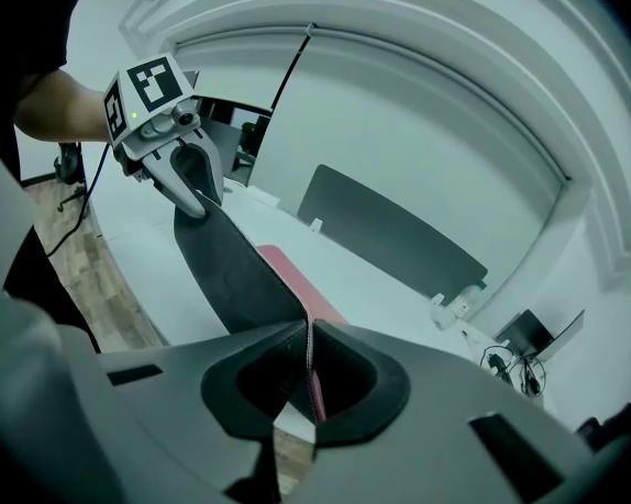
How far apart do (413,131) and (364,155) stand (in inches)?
10.90

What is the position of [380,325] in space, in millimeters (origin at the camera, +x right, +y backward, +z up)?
(172, -408, -195)

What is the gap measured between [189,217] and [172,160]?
0.258 ft

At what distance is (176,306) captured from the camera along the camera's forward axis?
225mm

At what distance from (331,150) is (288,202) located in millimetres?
394

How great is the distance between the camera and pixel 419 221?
20.93 inches

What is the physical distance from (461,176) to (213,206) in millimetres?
997

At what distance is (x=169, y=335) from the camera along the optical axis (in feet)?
0.62

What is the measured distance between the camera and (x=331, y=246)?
0.64 meters

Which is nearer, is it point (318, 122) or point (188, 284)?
point (188, 284)

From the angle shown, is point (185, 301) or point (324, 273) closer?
point (185, 301)

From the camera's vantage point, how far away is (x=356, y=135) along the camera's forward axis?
0.71 metres

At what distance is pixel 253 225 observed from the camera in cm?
52.4

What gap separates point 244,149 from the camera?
1616 mm

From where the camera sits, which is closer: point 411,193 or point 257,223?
point 257,223

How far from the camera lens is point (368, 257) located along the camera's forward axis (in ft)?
2.15

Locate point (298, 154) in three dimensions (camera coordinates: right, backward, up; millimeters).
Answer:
(-95, -847, 555)

